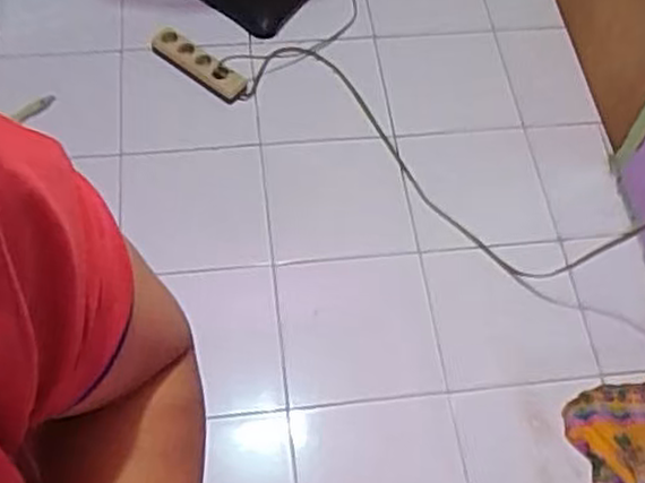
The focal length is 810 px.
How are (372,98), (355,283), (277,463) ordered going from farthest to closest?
(372,98) > (355,283) > (277,463)

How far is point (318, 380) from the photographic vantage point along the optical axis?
1.523 m

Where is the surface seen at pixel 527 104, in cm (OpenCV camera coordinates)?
(48.6, -32.4, 190.8)

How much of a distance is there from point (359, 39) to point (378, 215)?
19.32 inches

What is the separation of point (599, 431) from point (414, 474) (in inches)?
13.77

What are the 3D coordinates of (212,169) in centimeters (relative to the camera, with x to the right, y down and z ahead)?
(-23.7, -15.6, 174.3)

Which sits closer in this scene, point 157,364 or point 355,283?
point 157,364

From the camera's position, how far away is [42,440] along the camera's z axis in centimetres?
38.2

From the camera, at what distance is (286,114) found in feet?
6.005

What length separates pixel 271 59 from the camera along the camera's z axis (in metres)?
1.919

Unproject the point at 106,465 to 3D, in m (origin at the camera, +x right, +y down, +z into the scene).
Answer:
(-0.099, 0.103, 0.377)

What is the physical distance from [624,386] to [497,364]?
244 millimetres

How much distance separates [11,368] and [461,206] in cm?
147.2

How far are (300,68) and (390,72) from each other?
0.719 feet

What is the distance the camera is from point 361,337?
1.560 m

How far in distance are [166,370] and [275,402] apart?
1112 millimetres

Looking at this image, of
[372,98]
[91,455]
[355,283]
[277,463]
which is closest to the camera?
[91,455]

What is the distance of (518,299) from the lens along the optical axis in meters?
1.588

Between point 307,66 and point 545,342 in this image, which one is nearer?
point 545,342

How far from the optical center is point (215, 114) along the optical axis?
1892mm

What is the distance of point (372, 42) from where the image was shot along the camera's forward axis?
1.914 metres

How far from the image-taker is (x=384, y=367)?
152.9cm
